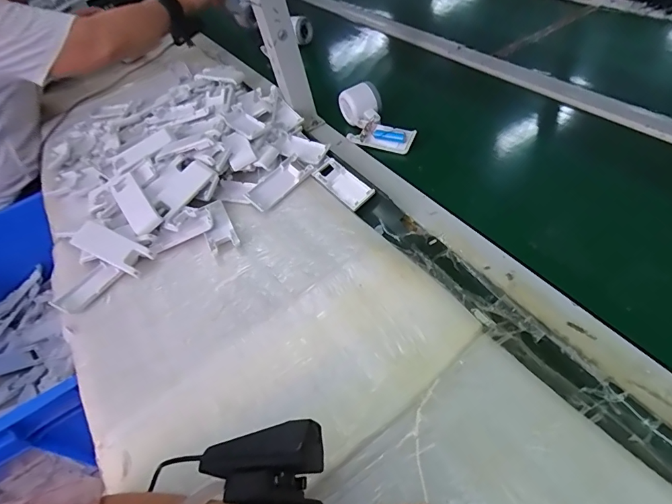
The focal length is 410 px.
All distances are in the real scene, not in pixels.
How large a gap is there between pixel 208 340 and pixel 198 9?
2.470 ft

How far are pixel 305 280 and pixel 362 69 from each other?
82.3 cm

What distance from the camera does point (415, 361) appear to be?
37.8 cm

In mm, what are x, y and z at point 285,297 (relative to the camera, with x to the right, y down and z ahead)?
(-55, 50, 465)

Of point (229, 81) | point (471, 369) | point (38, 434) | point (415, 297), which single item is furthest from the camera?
point (229, 81)

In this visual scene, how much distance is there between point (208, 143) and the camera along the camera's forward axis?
0.60m

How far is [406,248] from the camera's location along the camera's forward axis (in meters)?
0.48

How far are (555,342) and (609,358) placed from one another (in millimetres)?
44

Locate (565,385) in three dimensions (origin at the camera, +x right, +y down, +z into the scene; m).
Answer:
(0.197, 0.115, 0.343)

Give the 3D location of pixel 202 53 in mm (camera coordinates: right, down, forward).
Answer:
(-314, -471, 1011)

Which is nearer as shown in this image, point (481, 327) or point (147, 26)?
point (481, 327)

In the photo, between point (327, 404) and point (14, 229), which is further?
point (14, 229)

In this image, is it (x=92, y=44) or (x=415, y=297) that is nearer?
(x=415, y=297)

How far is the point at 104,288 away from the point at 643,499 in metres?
0.58

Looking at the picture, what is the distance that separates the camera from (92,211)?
620 millimetres

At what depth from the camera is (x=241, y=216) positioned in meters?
0.58

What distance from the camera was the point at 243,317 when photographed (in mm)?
457

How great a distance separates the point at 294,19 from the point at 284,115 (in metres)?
0.37

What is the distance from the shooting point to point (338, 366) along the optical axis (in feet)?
1.28

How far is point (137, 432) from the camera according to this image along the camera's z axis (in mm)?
397

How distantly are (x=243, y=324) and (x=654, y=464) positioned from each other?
0.38m

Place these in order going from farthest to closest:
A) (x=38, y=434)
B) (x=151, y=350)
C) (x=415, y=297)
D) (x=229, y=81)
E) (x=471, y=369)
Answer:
(x=229, y=81) > (x=38, y=434) > (x=151, y=350) > (x=415, y=297) > (x=471, y=369)

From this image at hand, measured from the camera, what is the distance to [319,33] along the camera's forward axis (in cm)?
102.1
